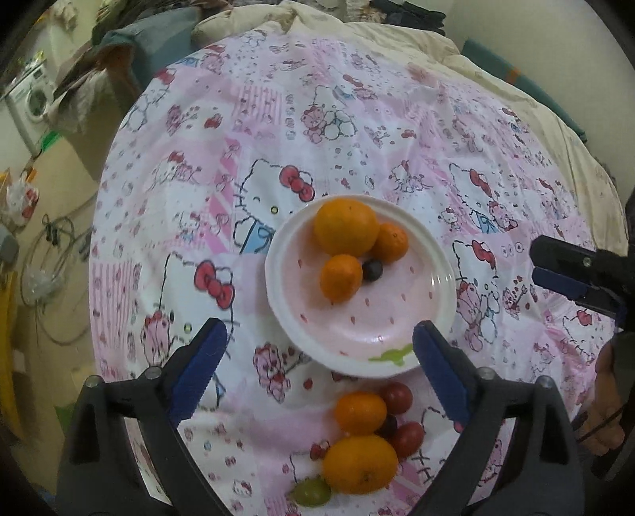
Is the camera closer to the plate at (441, 278) than to the tablecloth at (357, 131)?
yep
Find the depth of the spot at pixel (289, 333). A rough figure will do.
0.19 m
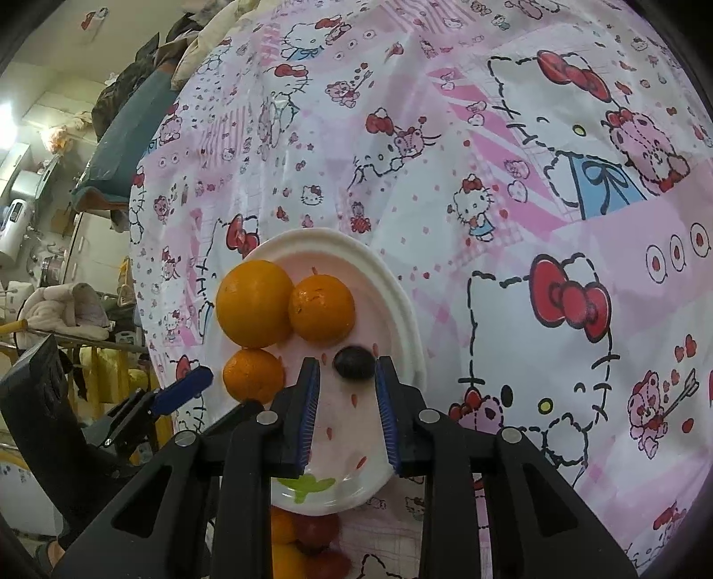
Is the camera closer to the spot at pixel (210, 388) than to the dark plum at (354, 363)?
nope
Find the depth of the spot at pixel (559, 219). A rough figure will do.
0.10 m
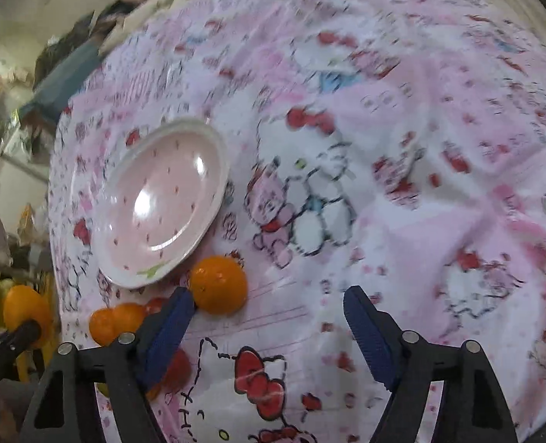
Is the camera closer to the plate at (162, 199) than to the spot at pixel (220, 209)?
nope
Find the depth of the spot at pixel (372, 192). A rough figure will do.
0.17 m
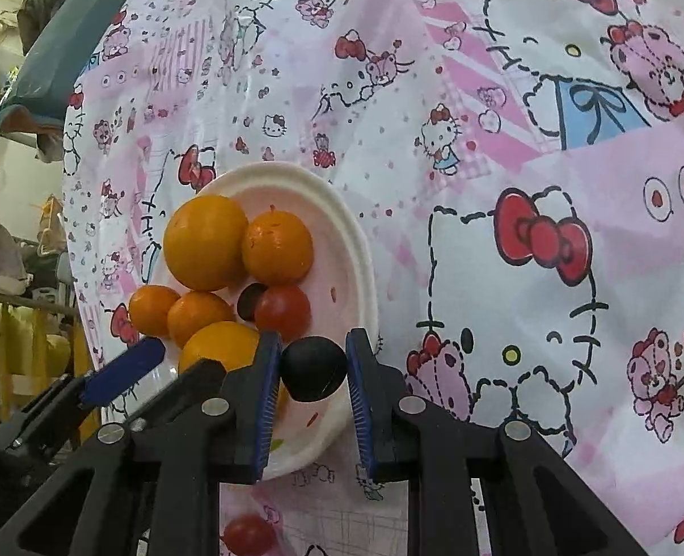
Is the camera closer to the spot at pixel (464, 144) than to the spot at pixel (308, 284)?
yep
Find the depth of the spot at pixel (444, 272). A rough figure will do.
0.15 m
